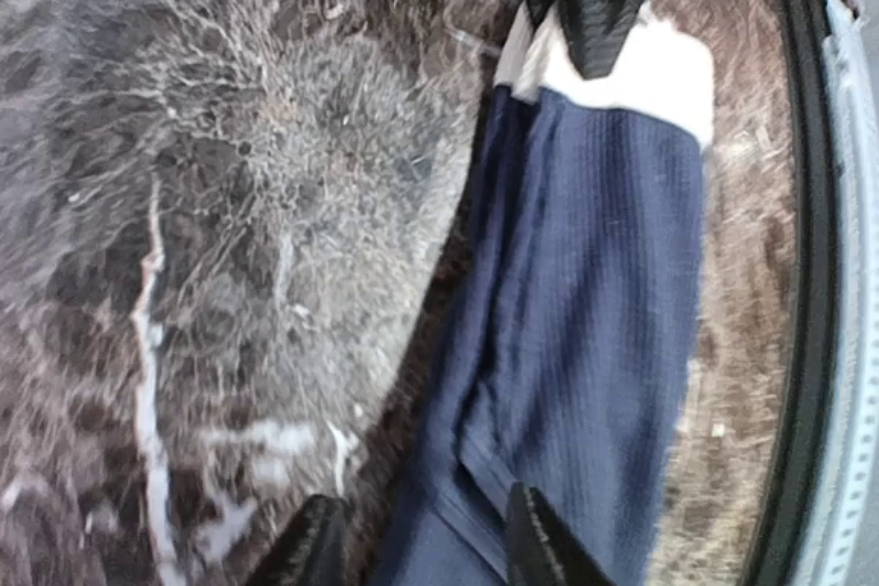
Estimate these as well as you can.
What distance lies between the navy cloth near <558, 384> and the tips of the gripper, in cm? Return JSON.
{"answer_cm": 4.7}
